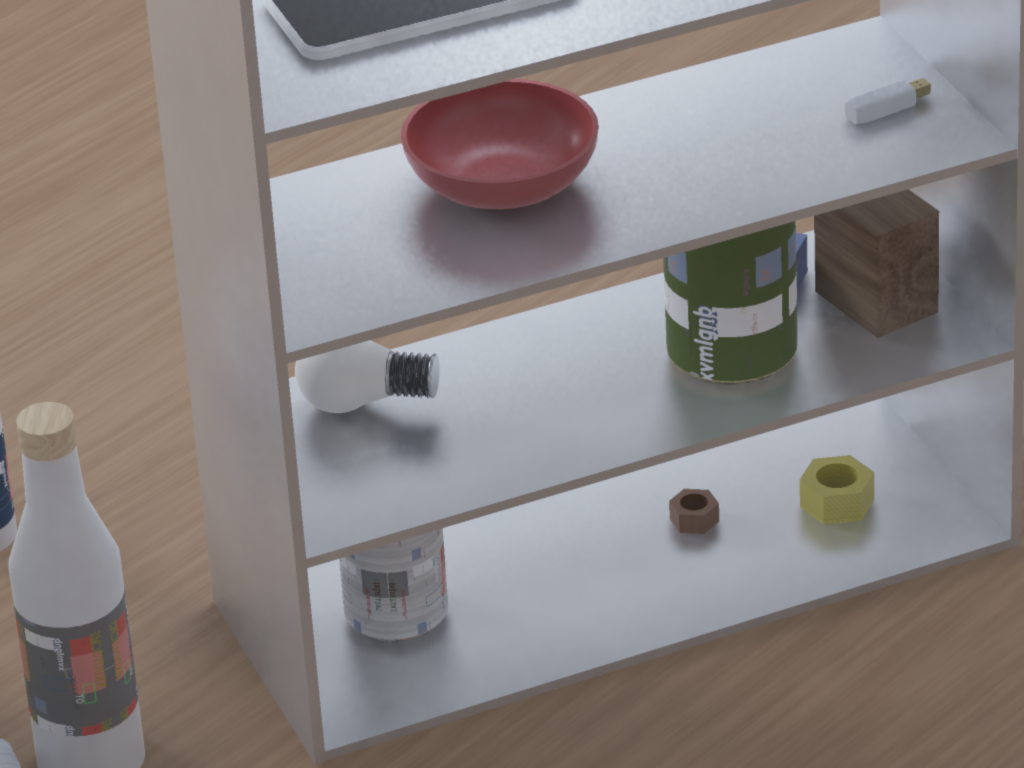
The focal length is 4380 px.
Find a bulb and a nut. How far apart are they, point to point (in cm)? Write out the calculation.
Bulb: at (365, 376), depth ≈ 242.0 cm
Nut: at (837, 489), depth ≈ 255.4 cm
Difference in the image plane ≈ 27.9 cm
Depth difference = 255.4 − 242.0 = 13.4 cm
Distance = √(difference in the image plane² + depth difference²) = √(27.9² + 13.4²) = 31.0 cm
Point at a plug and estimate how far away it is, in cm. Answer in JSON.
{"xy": [885, 100], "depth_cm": 241.5}
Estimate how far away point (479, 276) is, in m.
2.31
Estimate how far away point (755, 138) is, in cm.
241.1
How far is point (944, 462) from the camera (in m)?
2.60
